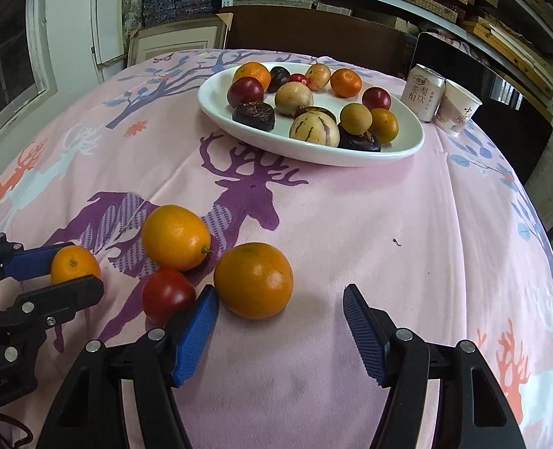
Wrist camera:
farther from viewpoint the red fruit at pixel (167, 296) vs the white oval plate at pixel (319, 156) ... The white oval plate.
the paper cup at pixel (457, 108) distance to camera ... 25 centimeters.
pixel (252, 182) depth (from camera) ... 18 centimeters.
nearest pick (the drink can at pixel (421, 91), pixel (225, 272)) ... Pixel (225, 272).
pixel (160, 159) behind pixel (297, 250) (depth) ... 4 centimeters.
point-to-point distance the red fruit at pixel (167, 296)–the white oval plate at pixel (319, 156) ... 13 centimeters.
pixel (225, 176) to pixel (375, 290) depth separation ... 5 centimeters.
the drink can at pixel (421, 91) → the paper cup at pixel (457, 108) length ... 7 centimeters.
